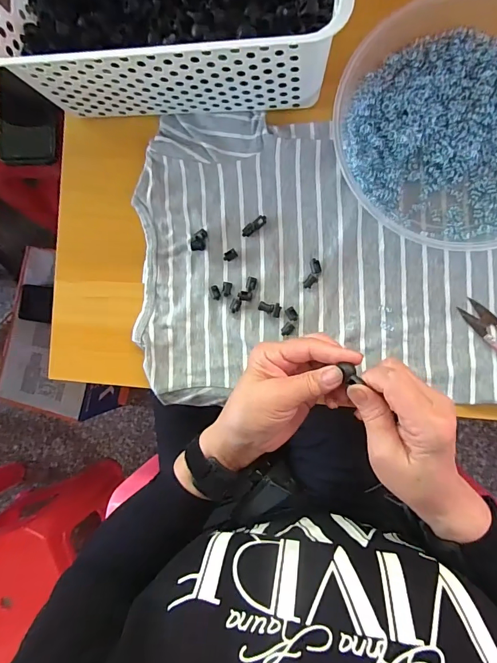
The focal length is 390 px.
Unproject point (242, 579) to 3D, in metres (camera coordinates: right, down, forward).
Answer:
(-0.004, 0.166, 0.260)

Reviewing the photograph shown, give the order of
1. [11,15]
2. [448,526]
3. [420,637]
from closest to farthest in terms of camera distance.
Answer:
[420,637] → [448,526] → [11,15]

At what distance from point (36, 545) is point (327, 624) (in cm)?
74.3

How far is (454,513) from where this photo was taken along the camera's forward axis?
0.290 metres

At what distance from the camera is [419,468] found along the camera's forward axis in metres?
0.275

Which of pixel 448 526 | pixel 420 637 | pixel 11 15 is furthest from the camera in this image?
pixel 11 15

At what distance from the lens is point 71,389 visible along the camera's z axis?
808 millimetres

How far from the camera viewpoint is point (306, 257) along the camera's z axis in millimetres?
391

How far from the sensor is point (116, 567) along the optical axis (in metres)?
0.317

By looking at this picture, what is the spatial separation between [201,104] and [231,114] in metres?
0.033

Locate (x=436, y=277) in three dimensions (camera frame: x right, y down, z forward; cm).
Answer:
(18.3, -5.3, 37.8)

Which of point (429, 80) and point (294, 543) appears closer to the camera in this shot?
point (294, 543)

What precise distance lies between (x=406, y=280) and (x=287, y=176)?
0.521ft

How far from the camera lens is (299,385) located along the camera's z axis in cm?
31.6

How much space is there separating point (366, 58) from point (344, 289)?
0.699 feet

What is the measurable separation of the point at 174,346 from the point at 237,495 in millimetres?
160

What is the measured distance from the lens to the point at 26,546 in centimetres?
76.9

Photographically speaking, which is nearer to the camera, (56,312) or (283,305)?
(283,305)

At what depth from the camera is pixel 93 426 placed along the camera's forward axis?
100.8 cm

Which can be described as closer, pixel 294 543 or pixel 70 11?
pixel 294 543

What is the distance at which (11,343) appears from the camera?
0.815 meters

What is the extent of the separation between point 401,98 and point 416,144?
0.045m

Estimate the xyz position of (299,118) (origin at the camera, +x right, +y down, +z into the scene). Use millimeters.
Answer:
(51, -213, 389)
